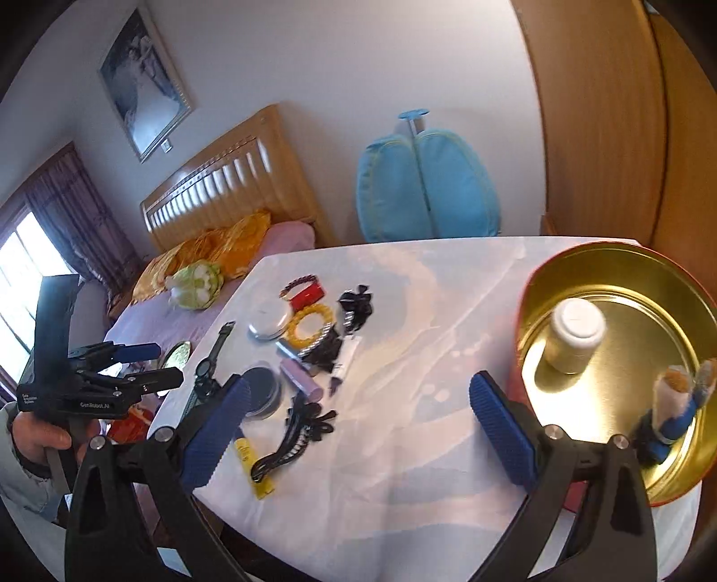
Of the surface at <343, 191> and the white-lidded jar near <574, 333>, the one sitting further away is the surface at <343, 191>.
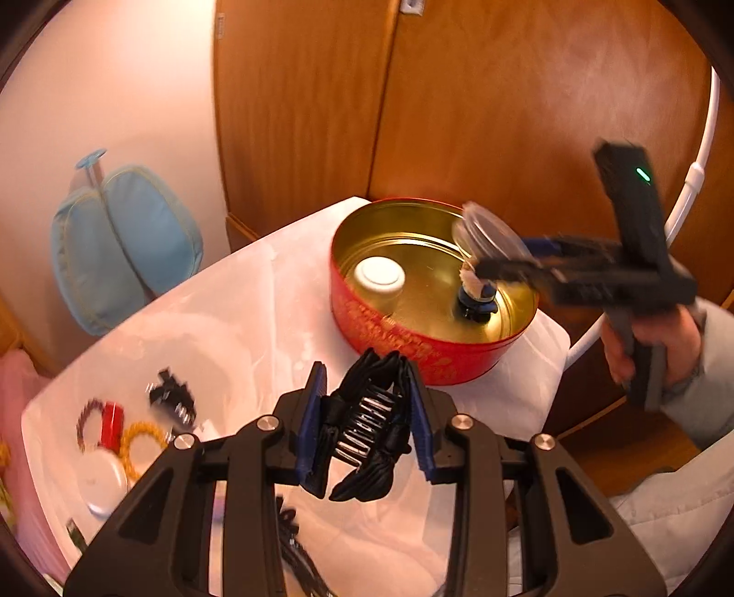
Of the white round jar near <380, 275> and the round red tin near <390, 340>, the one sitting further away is the white round jar.
